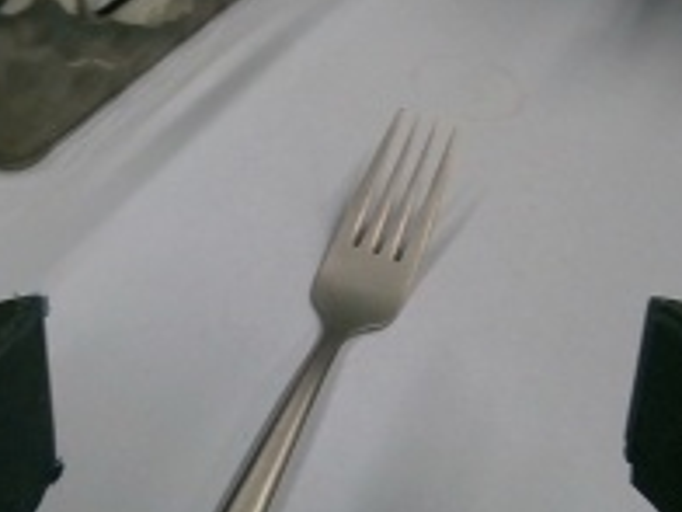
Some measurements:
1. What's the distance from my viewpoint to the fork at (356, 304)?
19.4 cm
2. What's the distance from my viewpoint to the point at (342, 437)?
17.0 cm
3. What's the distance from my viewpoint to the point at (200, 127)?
23.9 cm
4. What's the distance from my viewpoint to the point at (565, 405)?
18.6 cm
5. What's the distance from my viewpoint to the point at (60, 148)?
22.3 cm
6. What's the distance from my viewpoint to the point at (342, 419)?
17.3 cm
